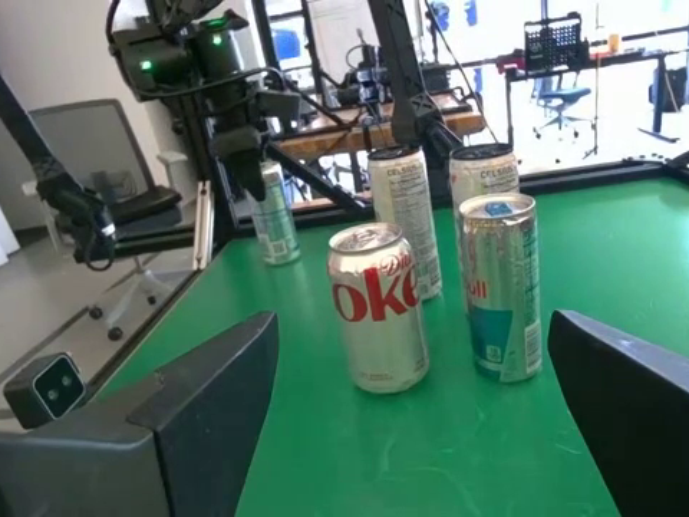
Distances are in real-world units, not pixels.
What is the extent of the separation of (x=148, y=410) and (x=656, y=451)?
76 millimetres

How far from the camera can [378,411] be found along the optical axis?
355 mm

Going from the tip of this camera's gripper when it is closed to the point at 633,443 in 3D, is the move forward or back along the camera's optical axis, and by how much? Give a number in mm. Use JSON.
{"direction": "back", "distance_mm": 33}

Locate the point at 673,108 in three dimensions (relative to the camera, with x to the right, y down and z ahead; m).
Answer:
(2.446, -1.116, 3.255)

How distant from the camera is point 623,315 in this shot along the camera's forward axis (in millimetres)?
403

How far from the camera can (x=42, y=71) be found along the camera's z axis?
3.45 metres

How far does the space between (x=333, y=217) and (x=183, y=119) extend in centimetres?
28.3

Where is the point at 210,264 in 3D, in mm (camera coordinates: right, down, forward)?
(-200, 10, 720)

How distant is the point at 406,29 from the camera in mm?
650

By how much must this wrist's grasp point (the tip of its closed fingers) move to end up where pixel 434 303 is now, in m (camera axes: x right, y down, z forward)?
(0.077, 0.030, 0.383)

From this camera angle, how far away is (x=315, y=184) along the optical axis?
0.83 meters

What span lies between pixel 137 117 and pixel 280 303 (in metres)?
3.44

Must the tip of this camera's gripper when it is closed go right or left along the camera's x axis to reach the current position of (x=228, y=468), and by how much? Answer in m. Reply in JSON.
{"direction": "left", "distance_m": 0.039}

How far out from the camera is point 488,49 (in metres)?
3.29

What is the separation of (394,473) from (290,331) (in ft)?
0.73

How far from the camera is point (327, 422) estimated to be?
355 millimetres

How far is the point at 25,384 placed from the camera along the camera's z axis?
385 millimetres

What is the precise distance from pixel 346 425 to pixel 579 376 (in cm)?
27.9

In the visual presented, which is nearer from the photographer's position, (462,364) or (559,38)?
(462,364)

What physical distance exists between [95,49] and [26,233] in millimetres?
1740

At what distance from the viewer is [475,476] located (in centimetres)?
28.2

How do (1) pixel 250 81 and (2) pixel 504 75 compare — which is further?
(2) pixel 504 75

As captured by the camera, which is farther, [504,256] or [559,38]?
[559,38]

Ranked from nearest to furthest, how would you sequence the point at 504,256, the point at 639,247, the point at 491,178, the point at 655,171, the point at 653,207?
the point at 504,256 → the point at 491,178 → the point at 639,247 → the point at 653,207 → the point at 655,171

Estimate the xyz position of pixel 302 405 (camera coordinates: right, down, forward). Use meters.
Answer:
(-0.033, 0.118, 0.379)

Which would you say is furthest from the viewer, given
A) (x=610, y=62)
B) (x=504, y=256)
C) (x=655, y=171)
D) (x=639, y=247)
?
(x=610, y=62)

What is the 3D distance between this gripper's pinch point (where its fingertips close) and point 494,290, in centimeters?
23.5
